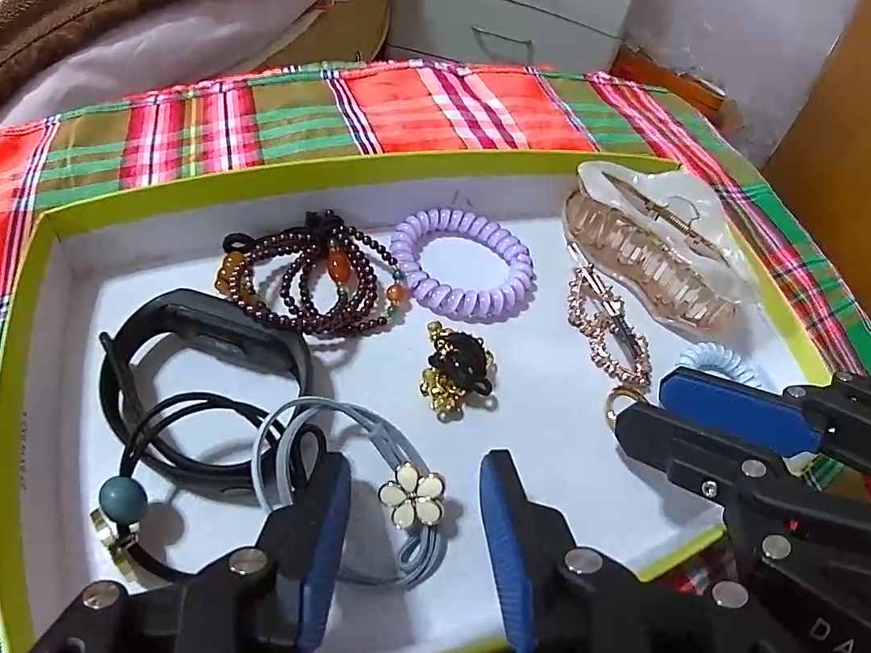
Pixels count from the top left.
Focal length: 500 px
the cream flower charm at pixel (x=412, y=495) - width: 16 millimetres
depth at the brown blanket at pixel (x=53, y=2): 278 millimetres
